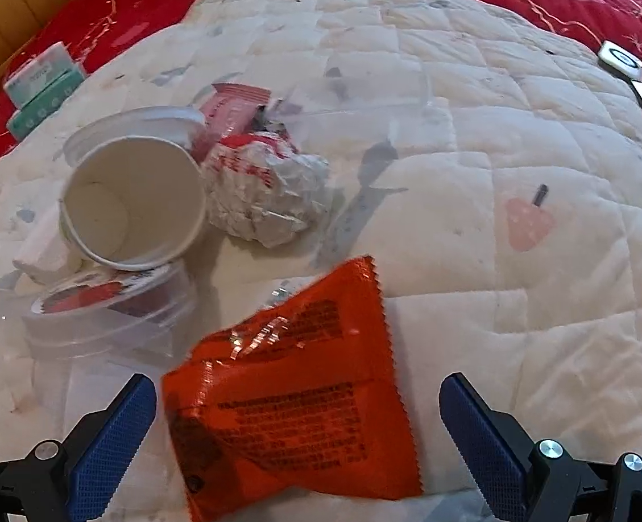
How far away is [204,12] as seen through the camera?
0.42 m

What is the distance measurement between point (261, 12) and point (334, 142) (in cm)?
34.1

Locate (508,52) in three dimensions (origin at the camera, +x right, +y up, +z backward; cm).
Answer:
(17.9, 19.7, -25.2)

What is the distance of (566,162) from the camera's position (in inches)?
5.89

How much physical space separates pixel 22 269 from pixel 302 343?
21.4cm

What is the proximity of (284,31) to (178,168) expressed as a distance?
0.27m

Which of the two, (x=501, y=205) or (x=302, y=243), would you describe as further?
(x=302, y=243)

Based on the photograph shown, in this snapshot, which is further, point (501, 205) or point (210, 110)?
point (210, 110)

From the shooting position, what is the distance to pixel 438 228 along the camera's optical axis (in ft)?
0.48

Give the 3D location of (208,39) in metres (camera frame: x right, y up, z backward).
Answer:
(-0.135, 0.281, -0.361)

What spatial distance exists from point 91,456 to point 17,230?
293 millimetres

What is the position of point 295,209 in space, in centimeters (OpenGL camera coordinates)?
(-1.1, 2.2, -15.2)

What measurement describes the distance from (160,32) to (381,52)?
0.39 metres

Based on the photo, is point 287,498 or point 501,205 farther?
point 501,205

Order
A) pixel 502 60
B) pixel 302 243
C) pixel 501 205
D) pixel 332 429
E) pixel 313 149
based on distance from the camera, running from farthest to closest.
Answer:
pixel 502 60, pixel 313 149, pixel 302 243, pixel 501 205, pixel 332 429

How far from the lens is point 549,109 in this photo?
0.630 ft

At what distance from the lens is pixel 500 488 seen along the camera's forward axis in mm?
64

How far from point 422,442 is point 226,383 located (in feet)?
0.25

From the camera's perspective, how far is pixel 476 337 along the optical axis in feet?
0.41

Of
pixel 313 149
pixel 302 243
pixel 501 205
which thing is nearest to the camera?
pixel 501 205

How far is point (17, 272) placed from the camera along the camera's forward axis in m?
0.20

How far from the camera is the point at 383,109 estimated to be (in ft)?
0.70

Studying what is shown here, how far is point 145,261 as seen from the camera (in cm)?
15.3
